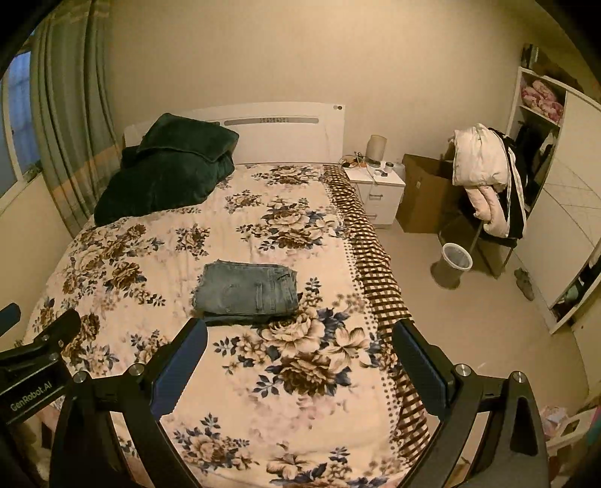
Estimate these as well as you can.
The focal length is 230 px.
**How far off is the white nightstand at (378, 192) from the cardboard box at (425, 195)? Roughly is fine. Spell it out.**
forty-one centimetres

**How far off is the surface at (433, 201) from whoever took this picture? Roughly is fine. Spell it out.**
one hundred sixty centimetres

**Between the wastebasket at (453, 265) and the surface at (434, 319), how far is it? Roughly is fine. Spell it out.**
thirty-eight centimetres

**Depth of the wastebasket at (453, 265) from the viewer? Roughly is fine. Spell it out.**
one hundred twenty-eight centimetres

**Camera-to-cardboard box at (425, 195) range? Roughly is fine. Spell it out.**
one hundred fifty-eight centimetres

